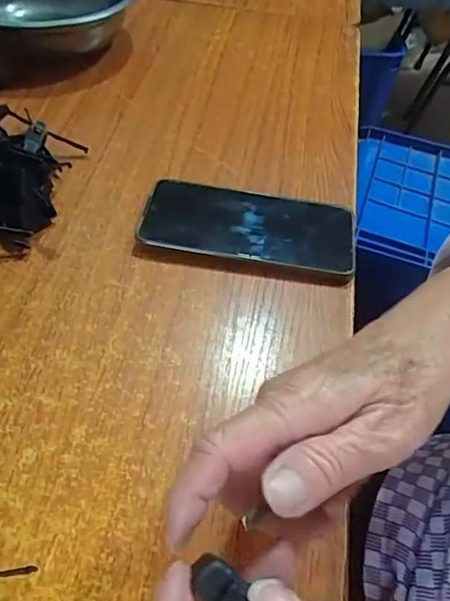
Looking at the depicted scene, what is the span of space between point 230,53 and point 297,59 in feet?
0.253

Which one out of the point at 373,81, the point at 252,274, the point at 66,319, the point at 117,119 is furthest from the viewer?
the point at 373,81

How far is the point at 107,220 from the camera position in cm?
39.5

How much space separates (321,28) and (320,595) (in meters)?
0.611

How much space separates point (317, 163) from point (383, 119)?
1.198m

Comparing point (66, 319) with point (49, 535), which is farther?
point (66, 319)

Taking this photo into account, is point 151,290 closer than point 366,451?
No

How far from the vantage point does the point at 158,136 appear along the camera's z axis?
1.573 ft

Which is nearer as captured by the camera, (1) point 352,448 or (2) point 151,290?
(1) point 352,448

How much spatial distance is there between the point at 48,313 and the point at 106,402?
3.19 inches

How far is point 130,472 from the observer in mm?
273

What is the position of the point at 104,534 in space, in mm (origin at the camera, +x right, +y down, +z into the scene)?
(-62, 121, 252)

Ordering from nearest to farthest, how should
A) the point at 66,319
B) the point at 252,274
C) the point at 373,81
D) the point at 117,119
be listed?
the point at 66,319
the point at 252,274
the point at 117,119
the point at 373,81

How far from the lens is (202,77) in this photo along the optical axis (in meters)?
0.538

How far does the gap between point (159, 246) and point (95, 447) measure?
0.506ft

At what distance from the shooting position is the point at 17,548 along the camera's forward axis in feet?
0.799

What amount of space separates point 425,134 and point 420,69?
0.231m

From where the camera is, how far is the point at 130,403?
29.9 centimetres

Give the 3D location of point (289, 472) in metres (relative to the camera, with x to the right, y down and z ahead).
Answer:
(0.024, 0.064, 0.184)

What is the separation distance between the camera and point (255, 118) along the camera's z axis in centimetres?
49.3

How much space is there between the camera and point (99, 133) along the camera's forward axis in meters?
0.467

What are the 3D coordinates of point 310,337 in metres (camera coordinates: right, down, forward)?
(0.058, 0.025, 0.342)

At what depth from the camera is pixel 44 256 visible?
0.367 m
